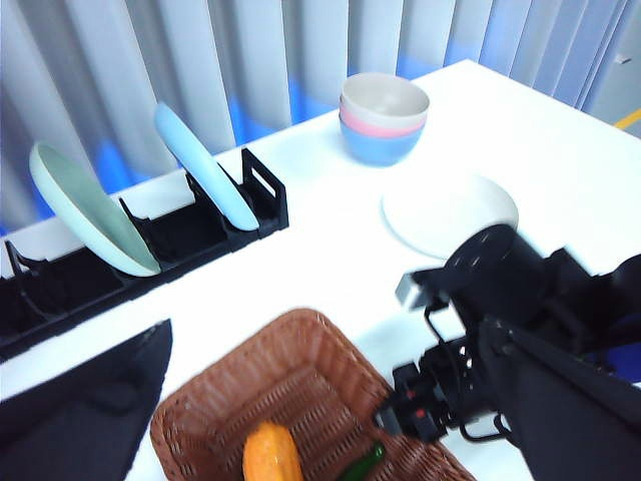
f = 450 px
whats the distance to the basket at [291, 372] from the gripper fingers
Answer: Estimated at 39.8 cm.
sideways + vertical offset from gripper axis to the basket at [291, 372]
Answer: It's 4.1 cm left and 24.5 cm down.
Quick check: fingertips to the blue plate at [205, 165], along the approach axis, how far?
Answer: It's 40.5 cm.
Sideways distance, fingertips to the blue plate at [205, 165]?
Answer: Approximately 14.0 cm left.
